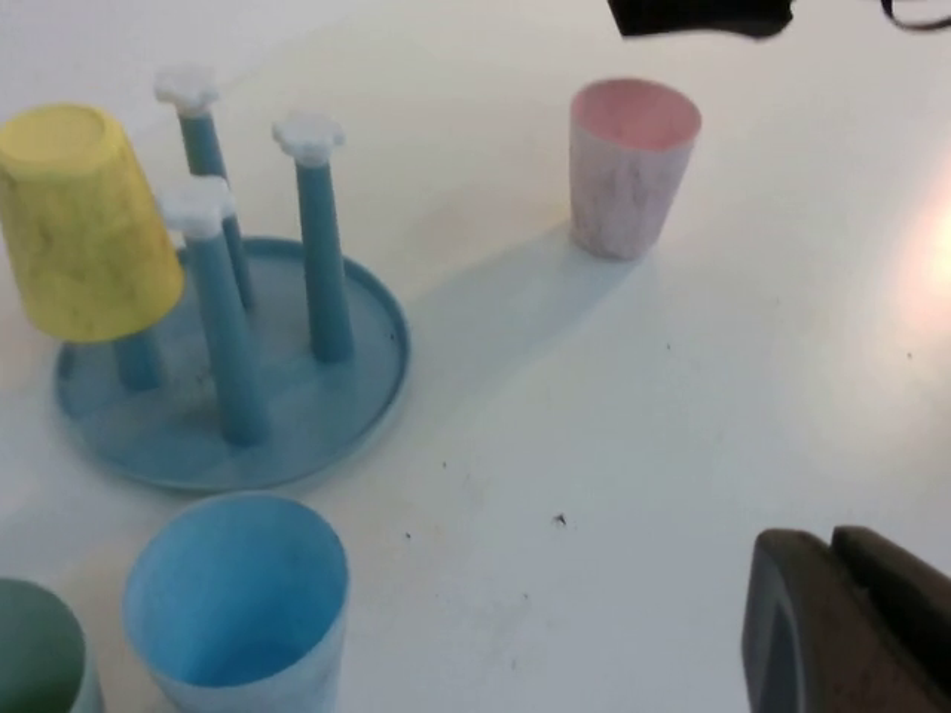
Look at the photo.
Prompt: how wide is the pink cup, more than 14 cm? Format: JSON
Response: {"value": false}

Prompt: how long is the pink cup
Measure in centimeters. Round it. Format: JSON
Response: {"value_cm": 11}

